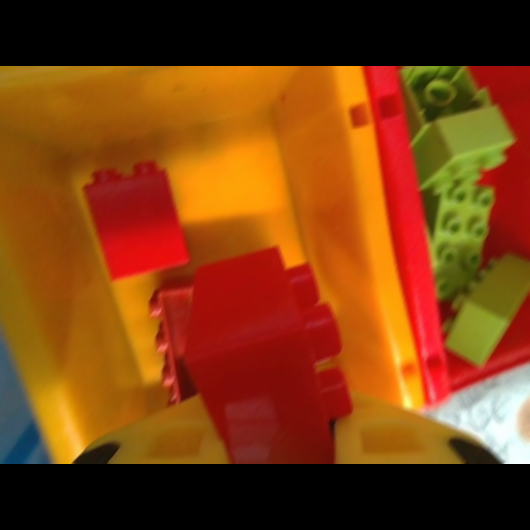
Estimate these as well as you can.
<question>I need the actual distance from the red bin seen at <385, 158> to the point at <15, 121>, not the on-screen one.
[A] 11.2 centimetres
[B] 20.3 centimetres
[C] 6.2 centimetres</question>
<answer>A</answer>
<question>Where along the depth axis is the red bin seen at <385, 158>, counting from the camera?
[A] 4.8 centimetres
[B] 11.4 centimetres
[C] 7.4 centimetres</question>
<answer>B</answer>
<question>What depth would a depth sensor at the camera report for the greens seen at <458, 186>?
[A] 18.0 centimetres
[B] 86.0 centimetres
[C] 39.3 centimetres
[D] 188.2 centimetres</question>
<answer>A</answer>
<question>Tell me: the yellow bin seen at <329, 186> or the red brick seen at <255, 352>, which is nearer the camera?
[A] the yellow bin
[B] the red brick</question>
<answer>B</answer>
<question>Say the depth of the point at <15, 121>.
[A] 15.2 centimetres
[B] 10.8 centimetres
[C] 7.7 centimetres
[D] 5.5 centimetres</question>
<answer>B</answer>
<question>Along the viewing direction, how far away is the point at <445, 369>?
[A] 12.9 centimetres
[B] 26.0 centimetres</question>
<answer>A</answer>
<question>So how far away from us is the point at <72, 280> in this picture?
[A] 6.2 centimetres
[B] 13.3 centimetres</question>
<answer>B</answer>
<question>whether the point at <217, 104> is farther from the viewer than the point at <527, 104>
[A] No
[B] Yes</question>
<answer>A</answer>
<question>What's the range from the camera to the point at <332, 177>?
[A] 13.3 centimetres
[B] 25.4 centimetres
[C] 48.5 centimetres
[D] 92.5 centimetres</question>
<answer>A</answer>
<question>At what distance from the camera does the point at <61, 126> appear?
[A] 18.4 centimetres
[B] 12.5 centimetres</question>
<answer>B</answer>
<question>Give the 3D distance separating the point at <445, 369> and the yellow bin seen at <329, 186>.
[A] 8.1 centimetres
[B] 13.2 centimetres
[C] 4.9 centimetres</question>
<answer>A</answer>
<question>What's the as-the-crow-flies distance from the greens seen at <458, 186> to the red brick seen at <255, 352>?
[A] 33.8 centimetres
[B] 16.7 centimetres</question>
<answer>B</answer>
